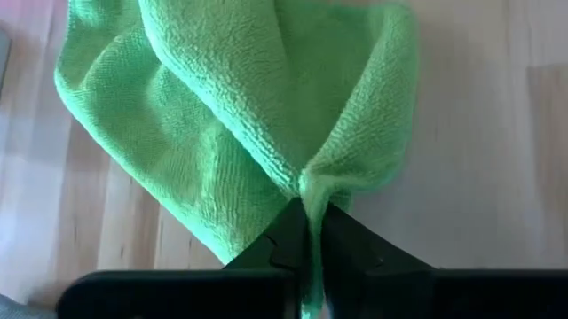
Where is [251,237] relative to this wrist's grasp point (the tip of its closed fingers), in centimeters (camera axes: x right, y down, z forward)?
(-2.5, 1.2, 1.0)

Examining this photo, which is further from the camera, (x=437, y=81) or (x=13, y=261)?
(x=13, y=261)

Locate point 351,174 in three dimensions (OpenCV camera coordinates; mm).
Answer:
(24, 4, 106)

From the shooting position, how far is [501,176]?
0.11 m

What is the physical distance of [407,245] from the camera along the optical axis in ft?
0.40

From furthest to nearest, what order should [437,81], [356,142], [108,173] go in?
[108,173] > [437,81] > [356,142]

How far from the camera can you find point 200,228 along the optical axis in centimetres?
13.1

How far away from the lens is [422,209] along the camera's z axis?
0.12 meters

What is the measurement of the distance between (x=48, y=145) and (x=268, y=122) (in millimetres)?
190

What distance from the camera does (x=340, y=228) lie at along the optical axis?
7.8 centimetres

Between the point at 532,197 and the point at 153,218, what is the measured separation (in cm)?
18.3

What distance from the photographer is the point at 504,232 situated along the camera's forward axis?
0.363 feet

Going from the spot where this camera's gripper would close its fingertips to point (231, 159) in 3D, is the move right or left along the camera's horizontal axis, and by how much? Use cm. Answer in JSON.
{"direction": "left", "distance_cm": 3.5}

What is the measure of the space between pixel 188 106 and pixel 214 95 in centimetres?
3.7

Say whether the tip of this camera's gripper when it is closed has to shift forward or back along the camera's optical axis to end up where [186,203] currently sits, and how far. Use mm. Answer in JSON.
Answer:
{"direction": "forward", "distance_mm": 26}

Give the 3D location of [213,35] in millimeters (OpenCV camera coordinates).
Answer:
(-32, -55, 124)

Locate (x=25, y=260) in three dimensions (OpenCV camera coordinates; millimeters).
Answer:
(-181, 68, 197)

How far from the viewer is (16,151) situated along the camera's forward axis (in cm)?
21.9

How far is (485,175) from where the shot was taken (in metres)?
0.12

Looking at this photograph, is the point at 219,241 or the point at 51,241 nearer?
the point at 219,241

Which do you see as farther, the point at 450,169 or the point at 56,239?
the point at 56,239

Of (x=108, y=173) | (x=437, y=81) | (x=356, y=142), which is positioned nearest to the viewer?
(x=356, y=142)

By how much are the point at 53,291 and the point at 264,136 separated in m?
0.18

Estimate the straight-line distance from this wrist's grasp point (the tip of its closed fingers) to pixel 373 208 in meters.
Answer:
0.03

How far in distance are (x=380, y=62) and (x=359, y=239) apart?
77 mm

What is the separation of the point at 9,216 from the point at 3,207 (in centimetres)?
1.0

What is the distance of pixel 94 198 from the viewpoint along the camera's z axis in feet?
0.61
